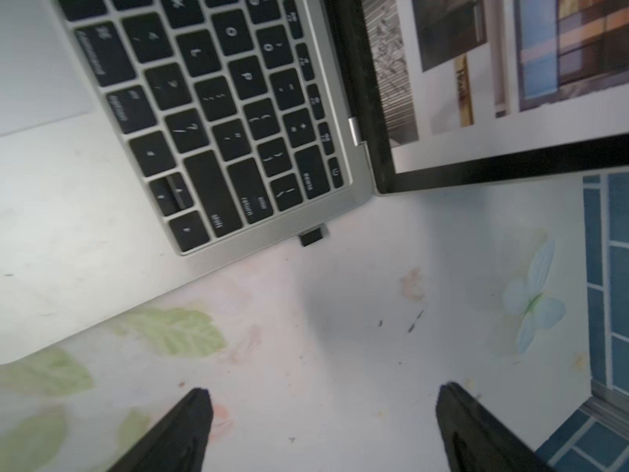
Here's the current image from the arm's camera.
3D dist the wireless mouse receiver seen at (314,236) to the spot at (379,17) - 4.4 in
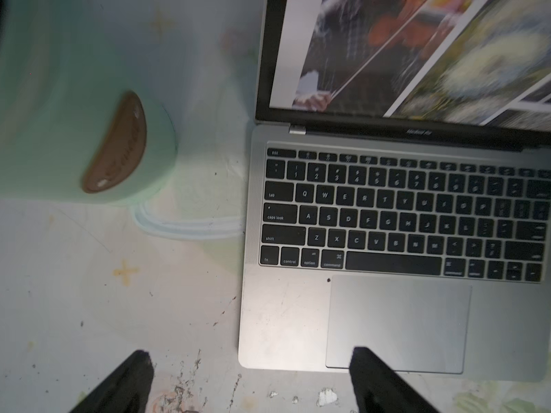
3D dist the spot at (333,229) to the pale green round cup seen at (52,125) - 7.9 in
